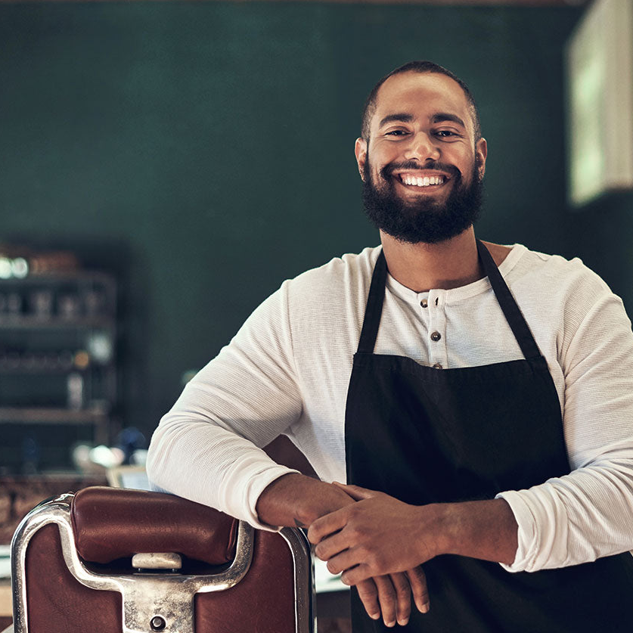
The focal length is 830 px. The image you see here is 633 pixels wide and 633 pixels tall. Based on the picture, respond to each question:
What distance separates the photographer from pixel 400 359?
148 centimetres

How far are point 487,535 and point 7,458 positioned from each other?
520cm

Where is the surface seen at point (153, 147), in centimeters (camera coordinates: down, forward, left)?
(-73, 357, 71)

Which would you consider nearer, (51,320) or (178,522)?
(178,522)

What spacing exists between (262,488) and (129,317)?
455 cm

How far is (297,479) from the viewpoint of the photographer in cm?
134

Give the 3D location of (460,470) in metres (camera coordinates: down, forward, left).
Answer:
(0.26, 1.43, -0.25)

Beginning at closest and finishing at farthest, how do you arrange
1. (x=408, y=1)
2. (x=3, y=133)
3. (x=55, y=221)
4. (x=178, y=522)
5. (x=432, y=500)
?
1. (x=178, y=522)
2. (x=432, y=500)
3. (x=408, y=1)
4. (x=3, y=133)
5. (x=55, y=221)

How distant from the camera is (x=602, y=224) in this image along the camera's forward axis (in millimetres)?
3173

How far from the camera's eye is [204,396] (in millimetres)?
1516

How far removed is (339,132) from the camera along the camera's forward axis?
11.4 feet

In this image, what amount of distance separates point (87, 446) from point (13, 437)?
2.51 ft

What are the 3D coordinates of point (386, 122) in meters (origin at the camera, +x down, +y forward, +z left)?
(-0.38, 1.61, -0.14)

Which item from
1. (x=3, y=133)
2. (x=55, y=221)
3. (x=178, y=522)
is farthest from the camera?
(x=55, y=221)

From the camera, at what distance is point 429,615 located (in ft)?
4.63

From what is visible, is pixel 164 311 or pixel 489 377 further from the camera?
pixel 164 311

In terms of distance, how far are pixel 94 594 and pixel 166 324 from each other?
4381 mm

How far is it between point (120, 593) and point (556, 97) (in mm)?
2755

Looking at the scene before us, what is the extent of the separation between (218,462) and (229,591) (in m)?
0.21

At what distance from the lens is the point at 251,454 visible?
139 cm

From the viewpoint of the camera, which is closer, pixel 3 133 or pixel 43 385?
pixel 3 133

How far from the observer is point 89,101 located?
11.9ft

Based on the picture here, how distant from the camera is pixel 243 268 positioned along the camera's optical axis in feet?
11.5
